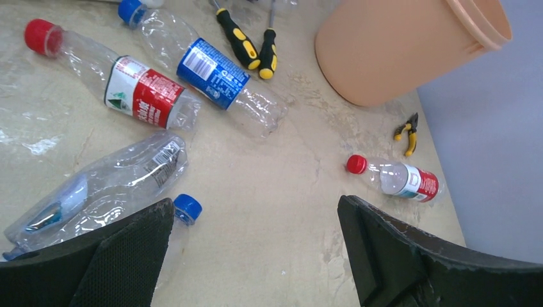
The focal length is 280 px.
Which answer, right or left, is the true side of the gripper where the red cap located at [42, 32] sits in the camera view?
Left.

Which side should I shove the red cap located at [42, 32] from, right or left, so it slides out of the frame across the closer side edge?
Right.

